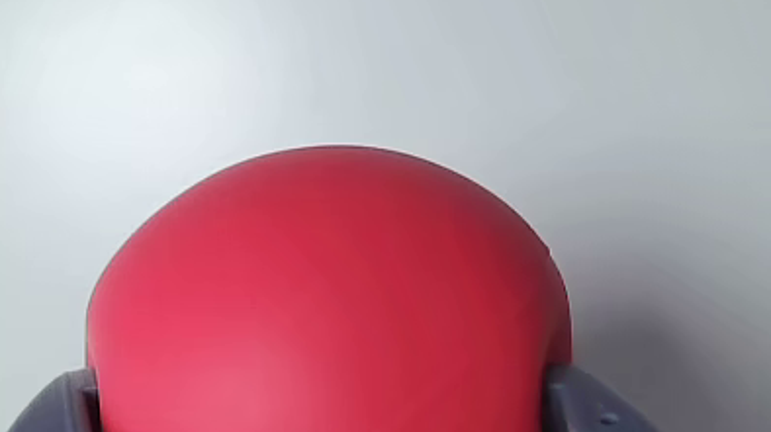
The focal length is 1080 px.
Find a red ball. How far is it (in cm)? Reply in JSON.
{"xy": [327, 333], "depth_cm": 11.1}
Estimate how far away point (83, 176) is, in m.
0.250
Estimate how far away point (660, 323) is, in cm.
24.9
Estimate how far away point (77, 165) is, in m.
0.250
